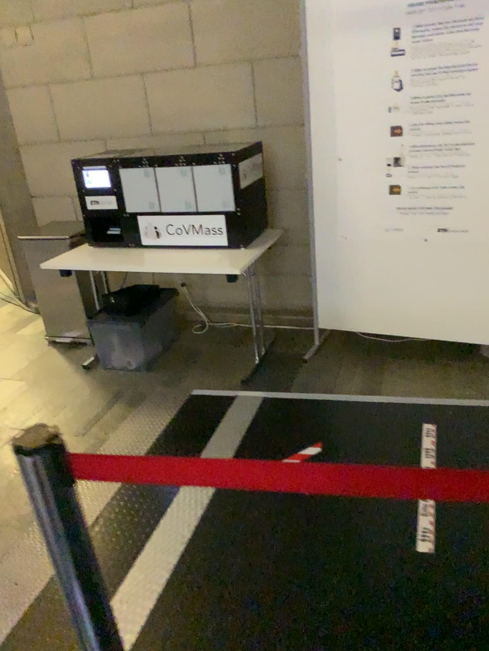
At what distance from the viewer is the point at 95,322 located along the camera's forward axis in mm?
3314

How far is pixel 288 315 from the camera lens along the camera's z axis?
12.5 ft

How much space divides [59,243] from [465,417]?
3.29 meters

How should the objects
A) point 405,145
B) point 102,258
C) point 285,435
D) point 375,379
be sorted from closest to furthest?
1. point 285,435
2. point 405,145
3. point 375,379
4. point 102,258

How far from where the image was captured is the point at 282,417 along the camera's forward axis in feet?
8.47

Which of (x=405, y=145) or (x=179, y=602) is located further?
(x=405, y=145)

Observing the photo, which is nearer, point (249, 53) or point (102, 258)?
point (102, 258)

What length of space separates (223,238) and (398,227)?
0.94 metres

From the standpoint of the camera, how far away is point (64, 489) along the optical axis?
84 cm

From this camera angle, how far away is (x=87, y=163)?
10.2ft

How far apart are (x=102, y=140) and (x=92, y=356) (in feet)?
5.24

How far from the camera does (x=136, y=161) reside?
118 inches

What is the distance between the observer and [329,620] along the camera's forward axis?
1577 mm

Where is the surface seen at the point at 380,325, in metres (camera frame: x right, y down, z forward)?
(0.78, 0.00, 3.14)

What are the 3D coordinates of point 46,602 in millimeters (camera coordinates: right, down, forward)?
(-657, 919, 1814)

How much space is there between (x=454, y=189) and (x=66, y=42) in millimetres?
2795

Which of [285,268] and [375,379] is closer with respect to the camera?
[375,379]

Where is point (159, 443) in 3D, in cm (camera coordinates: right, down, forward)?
(-40, 55, 256)

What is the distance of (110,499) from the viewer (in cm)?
223

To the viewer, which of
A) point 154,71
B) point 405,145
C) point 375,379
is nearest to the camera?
point 405,145

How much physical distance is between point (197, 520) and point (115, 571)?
13.0 inches

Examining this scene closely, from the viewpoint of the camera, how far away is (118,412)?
2.87 m

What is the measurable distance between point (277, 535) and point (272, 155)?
250 cm
